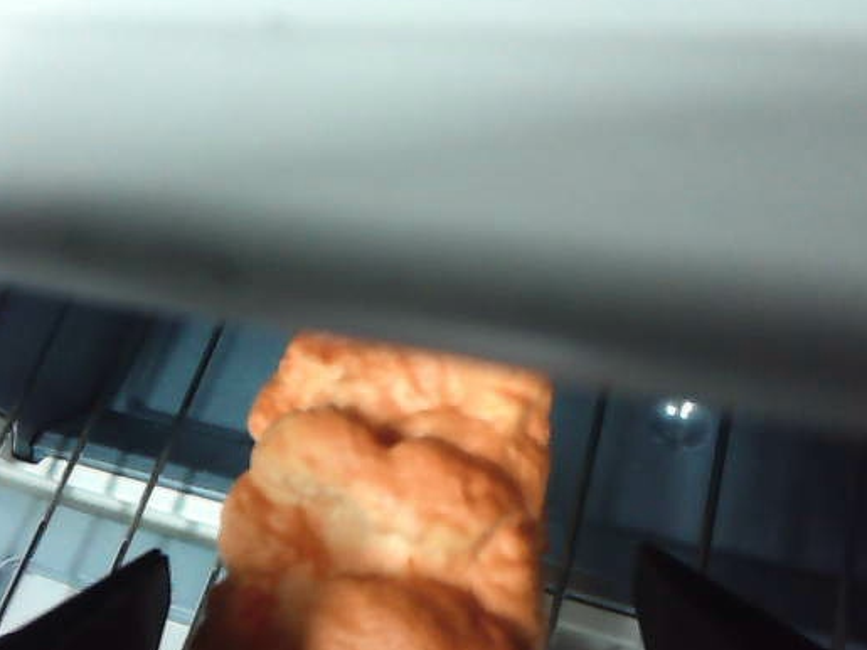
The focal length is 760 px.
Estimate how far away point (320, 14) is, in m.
0.09
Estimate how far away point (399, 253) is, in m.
0.10
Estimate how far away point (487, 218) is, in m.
0.09
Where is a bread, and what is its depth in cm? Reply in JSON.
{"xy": [366, 649], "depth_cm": 9.9}
